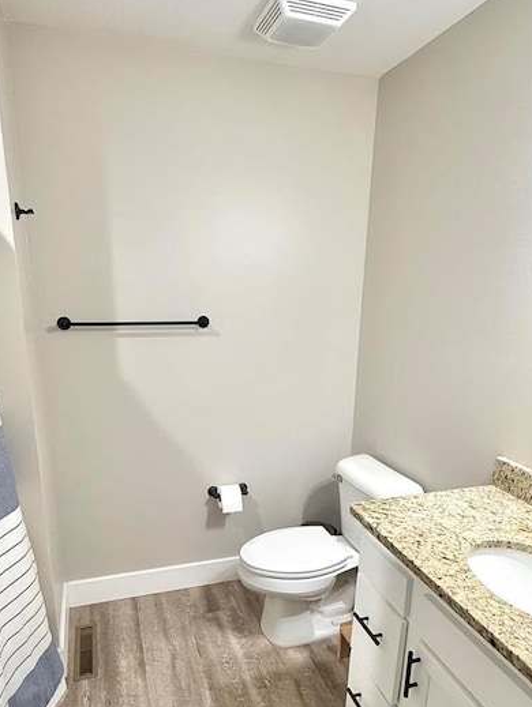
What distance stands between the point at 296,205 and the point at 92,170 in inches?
33.6

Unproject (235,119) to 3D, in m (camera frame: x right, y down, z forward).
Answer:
(-0.13, -0.93, 2.20)

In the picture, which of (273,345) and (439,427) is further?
(273,345)

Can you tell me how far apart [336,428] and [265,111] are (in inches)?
57.2

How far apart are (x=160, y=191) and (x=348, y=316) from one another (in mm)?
1016

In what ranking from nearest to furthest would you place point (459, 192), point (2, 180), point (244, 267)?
point (2, 180)
point (459, 192)
point (244, 267)

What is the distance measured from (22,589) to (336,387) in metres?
1.62

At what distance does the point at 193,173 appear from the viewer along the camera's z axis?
2.18 meters

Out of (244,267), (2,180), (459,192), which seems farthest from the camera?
(244,267)

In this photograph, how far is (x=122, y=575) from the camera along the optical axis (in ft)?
7.54

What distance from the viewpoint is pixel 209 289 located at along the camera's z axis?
7.41 ft

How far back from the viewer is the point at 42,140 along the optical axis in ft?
6.47

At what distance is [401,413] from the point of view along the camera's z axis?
217 cm

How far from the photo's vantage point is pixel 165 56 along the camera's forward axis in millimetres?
2095

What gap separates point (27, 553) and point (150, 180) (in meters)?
1.48

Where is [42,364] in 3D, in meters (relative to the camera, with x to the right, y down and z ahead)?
(-0.91, 0.06, 2.06)

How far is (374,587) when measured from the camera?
4.39 ft

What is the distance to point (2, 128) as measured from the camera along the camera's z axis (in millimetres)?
1566

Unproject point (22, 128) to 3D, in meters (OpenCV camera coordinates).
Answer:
(-0.89, -0.80, 1.95)

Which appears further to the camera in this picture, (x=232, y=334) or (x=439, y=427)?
(x=232, y=334)

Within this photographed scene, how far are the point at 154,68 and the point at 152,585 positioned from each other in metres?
2.23

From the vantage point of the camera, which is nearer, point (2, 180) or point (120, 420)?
point (2, 180)

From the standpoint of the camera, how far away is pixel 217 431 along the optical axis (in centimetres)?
235
